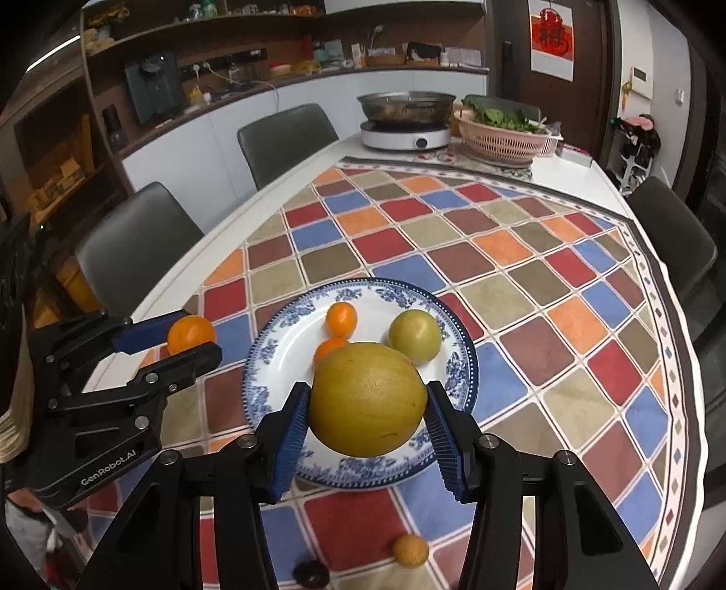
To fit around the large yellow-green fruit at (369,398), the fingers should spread 44 mm.
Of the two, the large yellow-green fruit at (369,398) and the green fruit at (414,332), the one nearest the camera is the large yellow-green fruit.
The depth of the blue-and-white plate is 269 mm.
